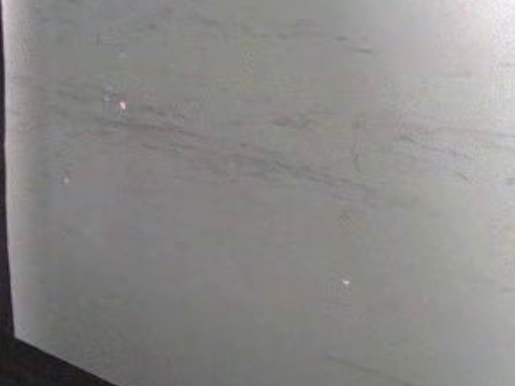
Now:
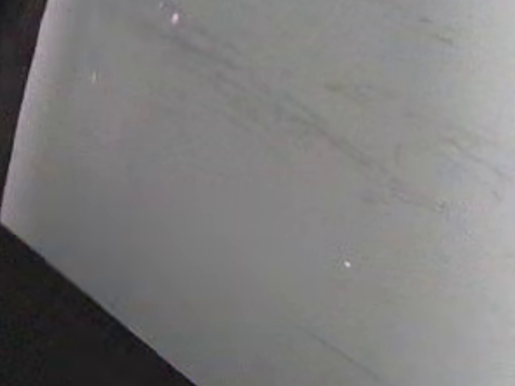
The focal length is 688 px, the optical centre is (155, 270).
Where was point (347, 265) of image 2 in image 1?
[344, 282]
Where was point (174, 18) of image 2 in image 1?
[122, 105]
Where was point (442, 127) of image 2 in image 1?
[390, 128]
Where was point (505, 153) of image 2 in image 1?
[455, 134]
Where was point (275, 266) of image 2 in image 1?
[280, 304]
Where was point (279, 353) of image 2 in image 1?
out of view
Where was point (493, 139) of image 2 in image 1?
[439, 125]
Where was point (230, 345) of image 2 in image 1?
out of view
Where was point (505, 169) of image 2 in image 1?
[460, 149]
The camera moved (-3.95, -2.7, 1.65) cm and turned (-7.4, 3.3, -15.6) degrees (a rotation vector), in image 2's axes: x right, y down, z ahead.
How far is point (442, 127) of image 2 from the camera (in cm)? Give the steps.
In image 1: (390, 128)
Lens distortion: small
With the camera's turn undone = (390, 128) rotated by (7.4, -3.3, 15.6) degrees = (395, 102)
Parallax in x = 395 - 442 = -47 px
Pixels from centre = 395 - 155 = 240 px
Depth = (focal length × move right - pixels from centre × move ahead) / parallax = (688 × (-3.95) - 240 × 1.65) / (-47) = (-2717.6 - 396) / (-47) = -3113.6 / (-47) = 66.2 cm
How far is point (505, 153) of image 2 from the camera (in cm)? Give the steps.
In image 1: (455, 134)
Lens distortion: small
With the camera's turn undone = (455, 134) rotated by (7.4, -3.3, 15.6) degrees = (454, 126)
Parallax in x = 454 - 505 = -51 px
Pixels from centre = 454 - 155 = 299 px
Depth = (focal length × move right - pixels from centre × move ahead) / parallax = (688 × (-3.95) - 299 × 1.65) / (-51) = (-2717.6 - 493.35) / (-51) = -3210.95 / (-51) = 63.0 cm
